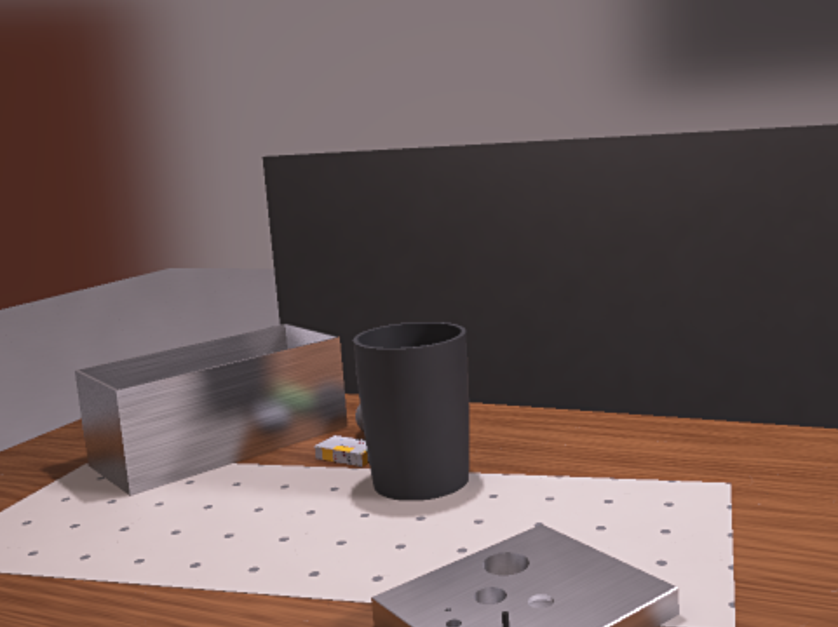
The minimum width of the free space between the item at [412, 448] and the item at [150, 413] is 14.0 centimetres.
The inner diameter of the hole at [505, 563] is 3.4 centimetres.
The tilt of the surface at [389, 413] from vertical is 2°.
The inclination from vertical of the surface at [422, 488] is 5°.
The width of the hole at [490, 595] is 2.2 centimetres.
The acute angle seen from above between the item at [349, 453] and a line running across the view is 34°.
